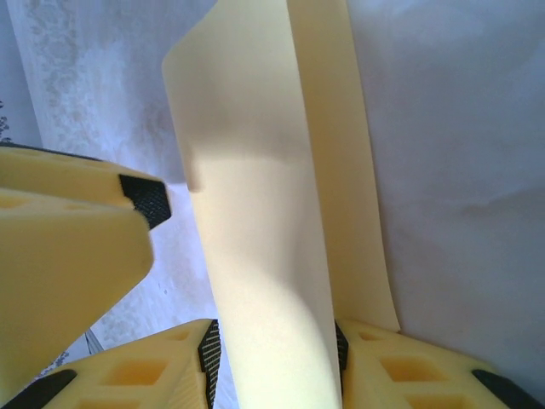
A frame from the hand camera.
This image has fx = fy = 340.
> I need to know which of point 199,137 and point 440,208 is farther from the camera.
I'd go with point 199,137.
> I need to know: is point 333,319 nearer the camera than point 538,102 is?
no
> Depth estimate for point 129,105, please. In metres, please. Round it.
Looks like 0.19m.
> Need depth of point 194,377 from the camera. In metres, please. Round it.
I'd say 0.08m.
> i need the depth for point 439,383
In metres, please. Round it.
I'd estimate 0.06m.
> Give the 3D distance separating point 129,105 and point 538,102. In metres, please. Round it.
Around 0.19m.
